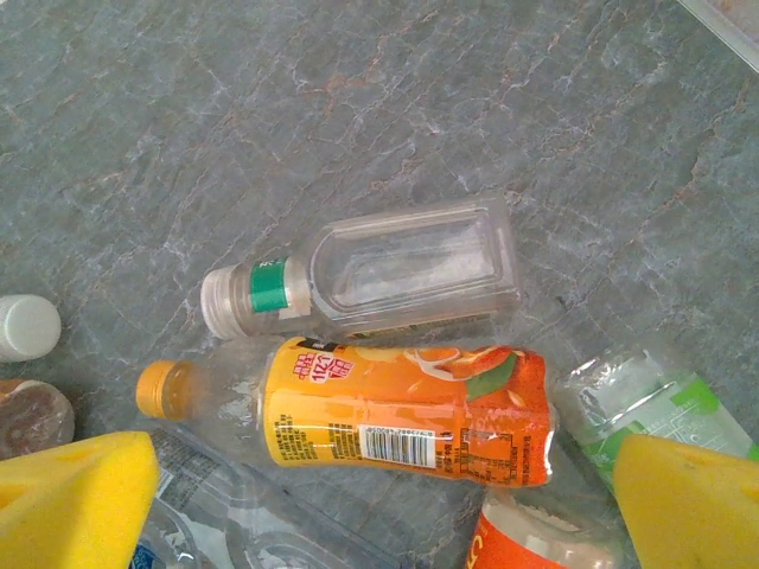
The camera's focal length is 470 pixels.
**Does the distance from the fingertips to the orange cap seen at <164, 390>, in a straight line, come to at most 7 centimeters?**
no

**The orange cap seen at <164, 390> is where the crumpled green-labelled bottle has to end up. Which way does it move, left or right?**
left

**Keeping the white cap seen at <24, 326> where it is, which way must the orange cap seen at <164, 390> be moved to reach it, right or left?**
left

**The crumpled green-labelled bottle is the goal; which way does the white cap seen at <24, 326> move relative to the camera: farther or closer?**
closer

